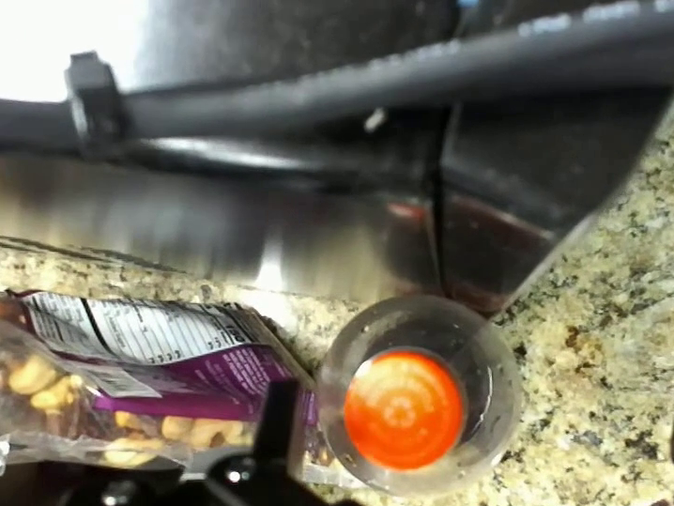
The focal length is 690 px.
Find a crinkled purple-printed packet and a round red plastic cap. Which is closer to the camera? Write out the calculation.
Crinkled purple-printed packet: at (118, 383), depth ≈ 27.3 cm
Round red plastic cap: at (402, 406), depth ≈ 16.9 cm
Comparison: 16.9 < 27.3
Closer: round red plastic cap
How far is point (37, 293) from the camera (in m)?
0.321
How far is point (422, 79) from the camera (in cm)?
9.3
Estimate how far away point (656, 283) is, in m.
0.376
